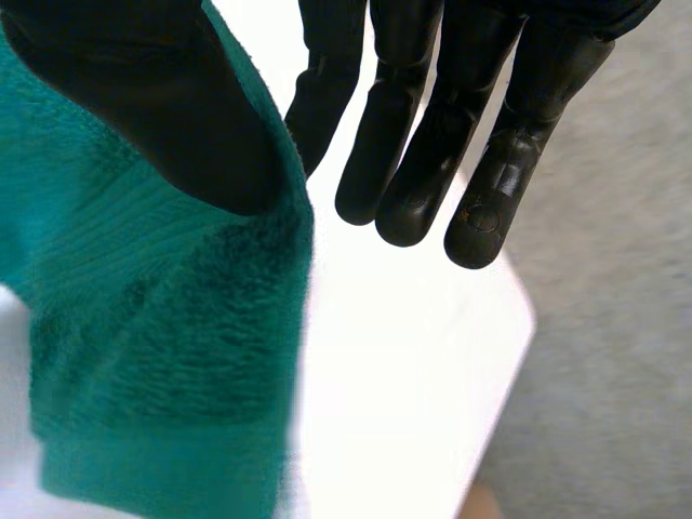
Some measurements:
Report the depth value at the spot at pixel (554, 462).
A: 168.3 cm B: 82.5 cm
B
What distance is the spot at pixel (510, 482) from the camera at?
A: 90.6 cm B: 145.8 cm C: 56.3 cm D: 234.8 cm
A
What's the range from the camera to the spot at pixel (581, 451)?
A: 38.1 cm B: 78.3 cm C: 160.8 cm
B
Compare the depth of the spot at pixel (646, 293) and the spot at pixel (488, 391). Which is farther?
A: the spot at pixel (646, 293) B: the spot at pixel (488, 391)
A
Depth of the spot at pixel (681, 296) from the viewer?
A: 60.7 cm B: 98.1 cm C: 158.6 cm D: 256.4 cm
A
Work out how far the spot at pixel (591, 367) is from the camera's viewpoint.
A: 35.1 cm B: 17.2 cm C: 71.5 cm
C
